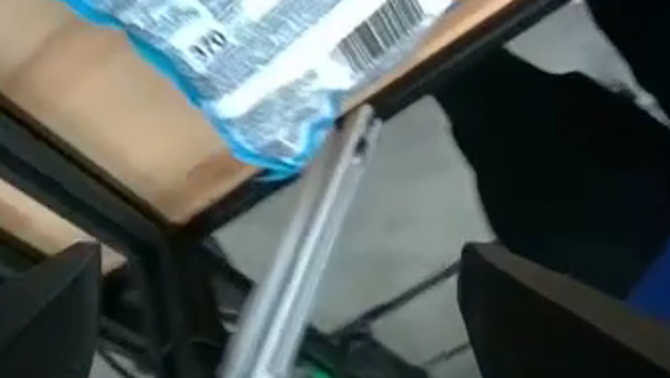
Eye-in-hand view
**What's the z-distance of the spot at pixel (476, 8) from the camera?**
28.9 centimeters.

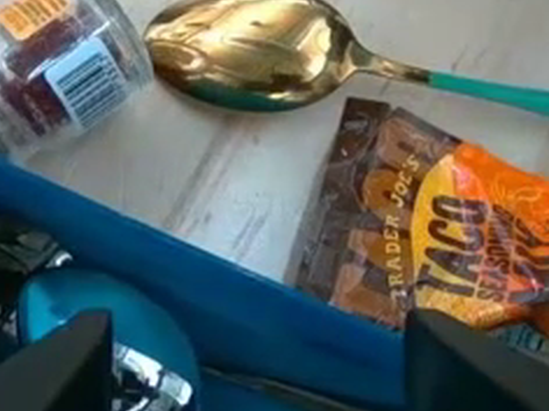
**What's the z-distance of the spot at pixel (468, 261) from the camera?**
24.0 centimeters.

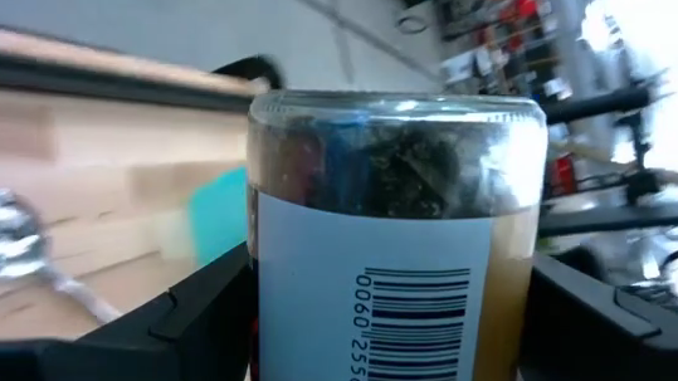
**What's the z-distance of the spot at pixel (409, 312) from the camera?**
6.7 centimeters.

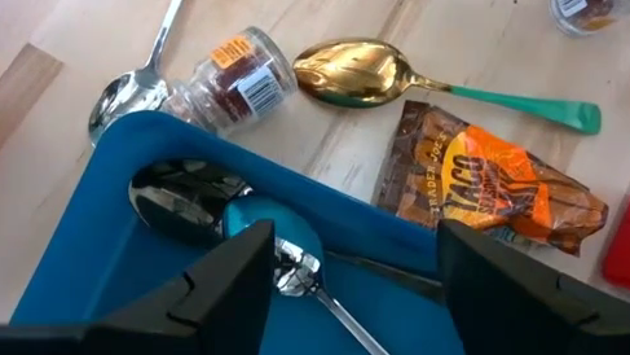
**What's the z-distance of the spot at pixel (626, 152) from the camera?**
26.8 centimeters.

